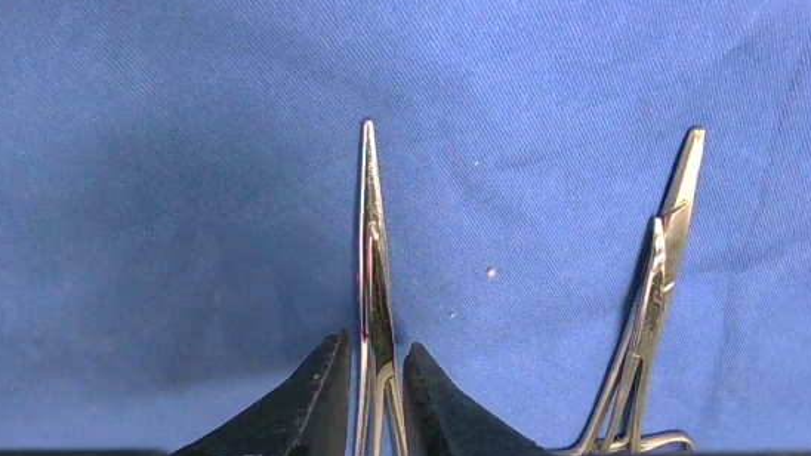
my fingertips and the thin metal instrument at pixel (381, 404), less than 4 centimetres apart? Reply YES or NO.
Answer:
YES.
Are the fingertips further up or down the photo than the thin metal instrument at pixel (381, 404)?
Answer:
Up.
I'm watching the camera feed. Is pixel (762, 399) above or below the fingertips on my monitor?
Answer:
Below.
